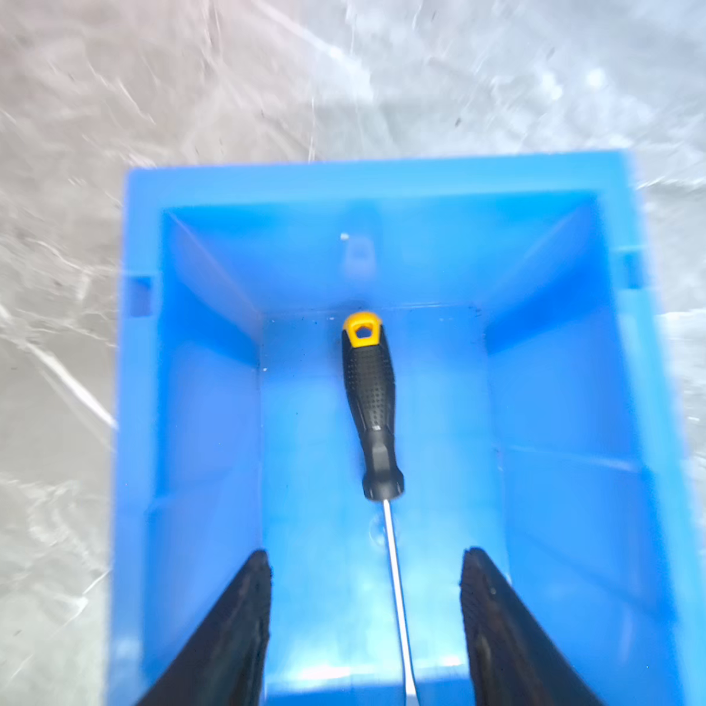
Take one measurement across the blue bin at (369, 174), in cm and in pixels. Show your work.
True size ≈ 15.2 cm
Opposite edges: (116, 428), (679, 428)
Size in the image = 679 - 116 = 563 px
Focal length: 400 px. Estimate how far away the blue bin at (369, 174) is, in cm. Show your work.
Depth = focal length * true size / size in the image = 400 * 15.2 / 563 = 10.8 cm
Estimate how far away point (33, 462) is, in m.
0.207
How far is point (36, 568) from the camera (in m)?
0.199
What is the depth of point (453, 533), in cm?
20.7
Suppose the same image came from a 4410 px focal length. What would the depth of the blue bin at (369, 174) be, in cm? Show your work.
Depth = focal length * true size / size in the image = 4410 * 15.2 / 563 = 119.1 cm
